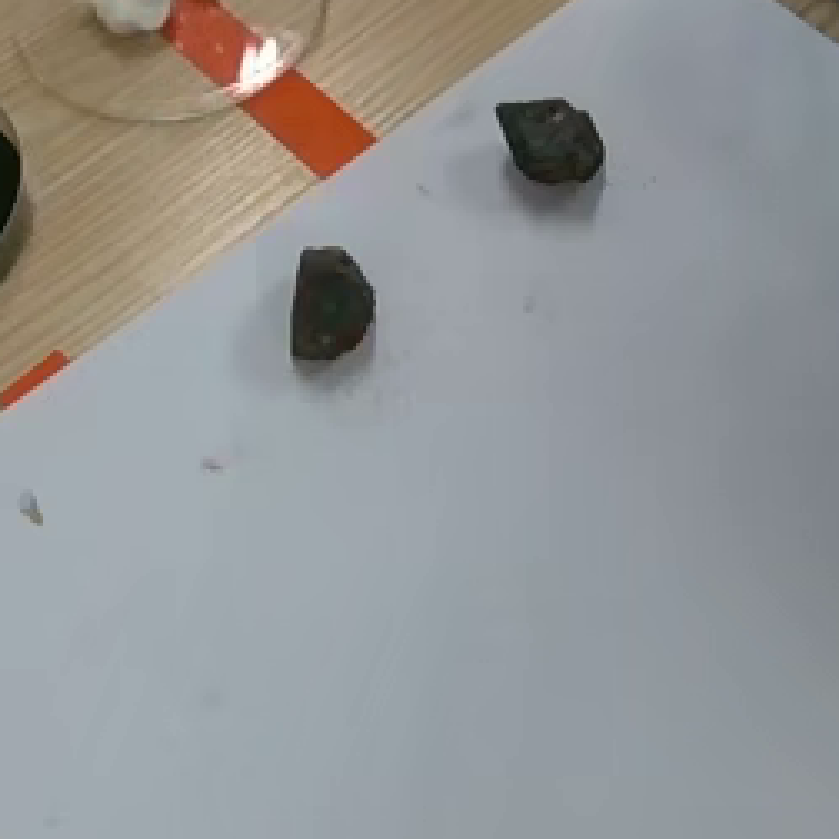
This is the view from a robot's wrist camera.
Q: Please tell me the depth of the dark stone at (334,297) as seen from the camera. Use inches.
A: 12.2 inches
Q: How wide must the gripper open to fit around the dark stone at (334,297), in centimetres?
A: 2.0 centimetres
